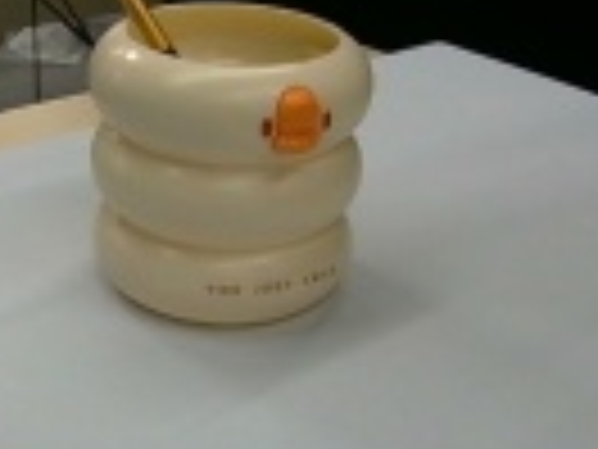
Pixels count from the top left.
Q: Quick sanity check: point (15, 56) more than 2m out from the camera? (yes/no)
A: Yes.
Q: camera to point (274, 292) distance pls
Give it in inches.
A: 14.3in.
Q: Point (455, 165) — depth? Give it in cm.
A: 53.5cm.
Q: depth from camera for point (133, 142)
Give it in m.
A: 0.349m.
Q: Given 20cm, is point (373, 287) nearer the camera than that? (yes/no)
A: No.
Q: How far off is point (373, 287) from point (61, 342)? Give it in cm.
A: 13.1cm.
